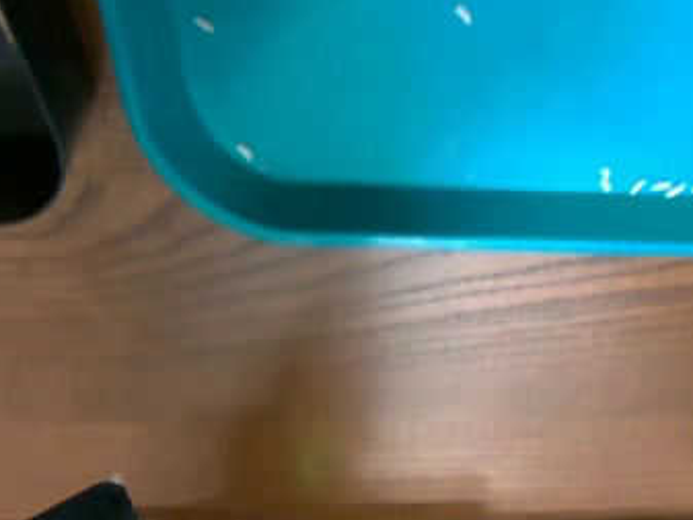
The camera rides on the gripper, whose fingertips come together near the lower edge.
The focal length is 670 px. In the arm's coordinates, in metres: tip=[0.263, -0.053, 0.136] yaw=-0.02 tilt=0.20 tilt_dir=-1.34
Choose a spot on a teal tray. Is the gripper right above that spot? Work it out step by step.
Teal tray: pixel (638, 83)
Going straight down, the gripper lands at: (422, 114)
Offset right in the picture ≈ 0.067 m
Offset up in the picture ≈ 0.009 m
Picture right, in the arm's axes = (cos(yaw), sin(yaw)) = (cos(-0.02), sin(-0.02)) = (1.000, -0.020)
Picture up, in the arm's axes = (-sin(yaw), cos(yaw)) = (0.020, 1.000)
Move = offset right * picture right + offset up * picture up = 0.067 * (1.000, -0.020) + 0.009 * (0.020, 1.000) = (0.067, 0.008) m
New position = tip + move = (0.263, -0.053) + (0.067, 0.008) = (0.330, -0.045) m
Distance to move = sqrt(0.067^2 + 0.008^2) = 0.067 m
Lined up (within 0.02 m)? 0.067 >= 0.02, so no
